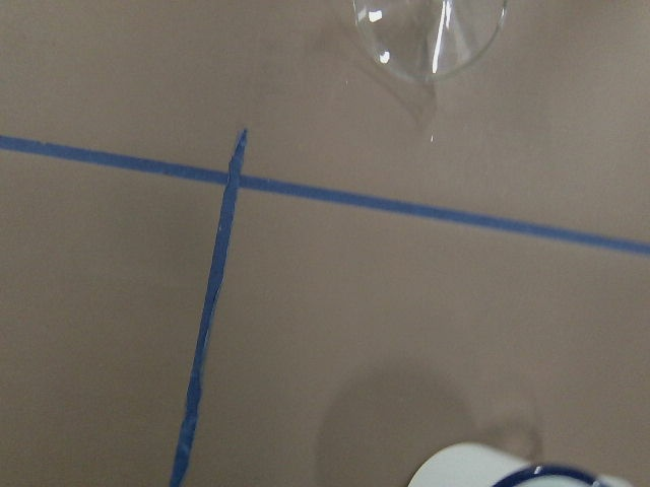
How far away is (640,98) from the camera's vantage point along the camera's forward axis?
41.5cm

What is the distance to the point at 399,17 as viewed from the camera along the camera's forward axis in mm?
393

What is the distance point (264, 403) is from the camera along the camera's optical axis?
1.041 ft

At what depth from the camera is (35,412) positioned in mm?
296

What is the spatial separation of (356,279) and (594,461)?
22.0cm

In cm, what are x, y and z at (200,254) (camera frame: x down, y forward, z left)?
(0.6, 33.0, 8.7)

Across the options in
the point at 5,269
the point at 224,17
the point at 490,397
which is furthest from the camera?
the point at 224,17

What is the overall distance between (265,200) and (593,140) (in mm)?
282

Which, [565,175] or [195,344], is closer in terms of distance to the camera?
[195,344]

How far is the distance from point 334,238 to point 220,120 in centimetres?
12.3

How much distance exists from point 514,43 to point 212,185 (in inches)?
11.21

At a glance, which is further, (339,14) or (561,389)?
(339,14)

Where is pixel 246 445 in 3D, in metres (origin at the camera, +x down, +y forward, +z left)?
(0.132, 0.310, 0.052)

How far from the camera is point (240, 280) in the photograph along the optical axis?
0.331m

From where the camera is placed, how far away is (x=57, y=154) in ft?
1.083

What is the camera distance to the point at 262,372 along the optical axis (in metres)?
0.321

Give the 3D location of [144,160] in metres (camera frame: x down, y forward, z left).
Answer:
(-0.061, 0.338, 0.129)

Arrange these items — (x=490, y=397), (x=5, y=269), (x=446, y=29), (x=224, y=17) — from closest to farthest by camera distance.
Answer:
(x=5, y=269)
(x=490, y=397)
(x=224, y=17)
(x=446, y=29)

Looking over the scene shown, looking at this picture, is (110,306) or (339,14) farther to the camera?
(339,14)

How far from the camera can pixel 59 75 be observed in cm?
34.1

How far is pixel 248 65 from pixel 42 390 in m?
0.269

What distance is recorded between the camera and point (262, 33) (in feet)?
1.219

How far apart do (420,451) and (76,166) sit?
31.2 centimetres
